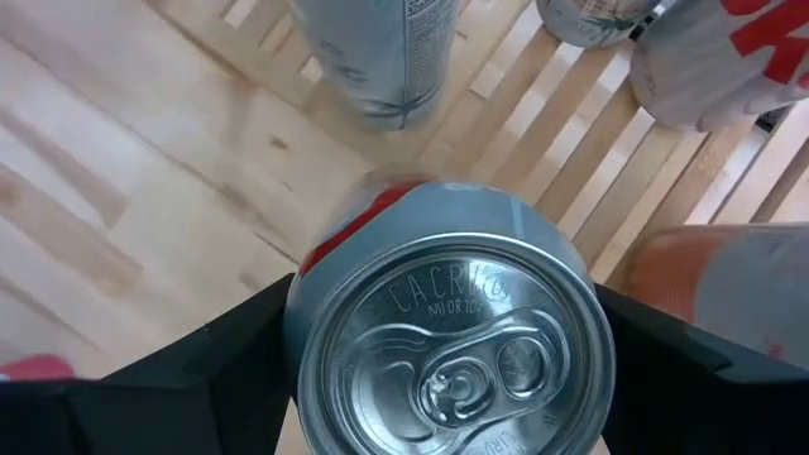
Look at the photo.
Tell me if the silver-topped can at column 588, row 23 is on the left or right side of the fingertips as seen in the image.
right

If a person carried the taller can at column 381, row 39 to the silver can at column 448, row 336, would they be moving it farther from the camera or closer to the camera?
closer

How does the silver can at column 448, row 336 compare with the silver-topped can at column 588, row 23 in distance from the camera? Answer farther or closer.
closer

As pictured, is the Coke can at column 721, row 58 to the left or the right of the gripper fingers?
right

